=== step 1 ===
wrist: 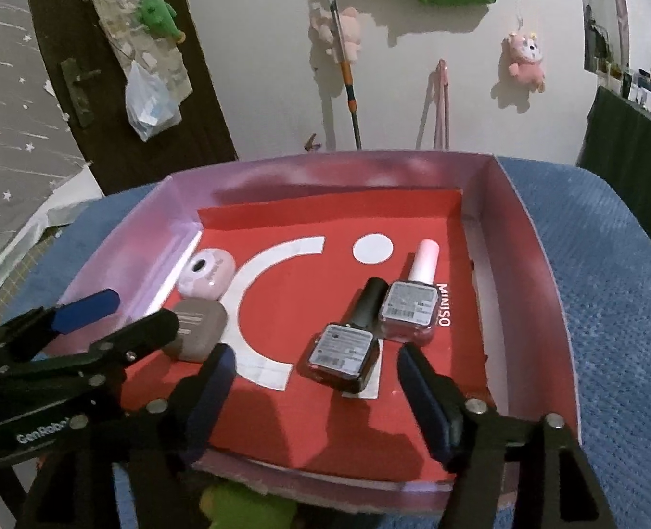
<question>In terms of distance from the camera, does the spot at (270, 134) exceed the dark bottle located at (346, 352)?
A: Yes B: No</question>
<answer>A</answer>
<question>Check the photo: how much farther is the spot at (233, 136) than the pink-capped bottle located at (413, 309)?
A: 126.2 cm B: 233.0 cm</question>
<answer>A</answer>
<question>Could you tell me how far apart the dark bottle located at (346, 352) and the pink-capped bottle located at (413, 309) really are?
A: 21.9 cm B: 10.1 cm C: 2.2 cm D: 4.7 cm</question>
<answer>D</answer>
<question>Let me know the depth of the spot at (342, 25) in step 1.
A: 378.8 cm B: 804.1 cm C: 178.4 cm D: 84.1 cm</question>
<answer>D</answer>
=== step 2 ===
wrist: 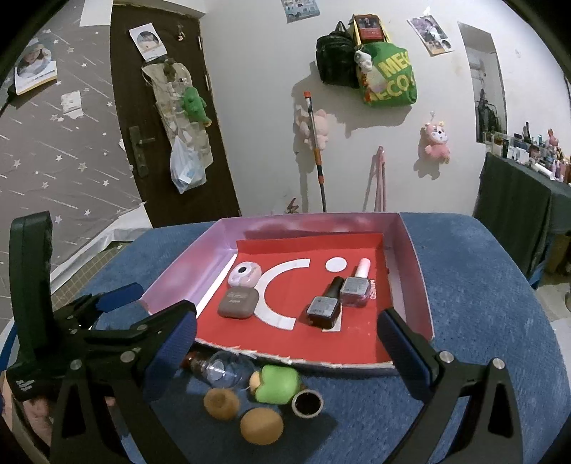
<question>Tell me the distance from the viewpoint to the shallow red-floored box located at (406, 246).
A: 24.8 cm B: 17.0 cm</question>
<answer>A</answer>
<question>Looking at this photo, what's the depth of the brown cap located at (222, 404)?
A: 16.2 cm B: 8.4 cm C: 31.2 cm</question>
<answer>A</answer>
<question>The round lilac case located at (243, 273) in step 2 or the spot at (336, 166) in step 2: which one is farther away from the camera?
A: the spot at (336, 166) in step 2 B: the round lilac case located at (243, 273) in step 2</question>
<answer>A</answer>
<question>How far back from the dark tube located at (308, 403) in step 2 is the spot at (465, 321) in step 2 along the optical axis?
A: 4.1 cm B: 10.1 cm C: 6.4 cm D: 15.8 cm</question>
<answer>A</answer>
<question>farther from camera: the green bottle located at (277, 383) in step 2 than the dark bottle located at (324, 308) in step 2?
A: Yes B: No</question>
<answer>B</answer>
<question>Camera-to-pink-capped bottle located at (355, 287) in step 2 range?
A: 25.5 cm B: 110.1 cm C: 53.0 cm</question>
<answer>A</answer>
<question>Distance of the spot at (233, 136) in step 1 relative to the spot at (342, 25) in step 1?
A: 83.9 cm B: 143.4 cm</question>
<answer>A</answer>
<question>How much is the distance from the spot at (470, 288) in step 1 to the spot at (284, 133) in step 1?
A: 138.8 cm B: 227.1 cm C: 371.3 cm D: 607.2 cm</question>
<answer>A</answer>
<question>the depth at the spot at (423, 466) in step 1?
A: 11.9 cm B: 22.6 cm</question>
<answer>A</answer>
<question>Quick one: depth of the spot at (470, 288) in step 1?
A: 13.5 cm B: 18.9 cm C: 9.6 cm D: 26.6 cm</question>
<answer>B</answer>
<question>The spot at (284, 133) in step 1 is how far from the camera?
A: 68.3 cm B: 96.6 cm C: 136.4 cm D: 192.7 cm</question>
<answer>C</answer>
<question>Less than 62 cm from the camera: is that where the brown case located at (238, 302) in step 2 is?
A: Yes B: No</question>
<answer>A</answer>
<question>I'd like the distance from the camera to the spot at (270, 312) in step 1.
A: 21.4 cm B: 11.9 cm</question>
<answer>A</answer>
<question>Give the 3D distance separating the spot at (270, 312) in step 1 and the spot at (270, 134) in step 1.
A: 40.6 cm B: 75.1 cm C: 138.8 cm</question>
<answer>C</answer>
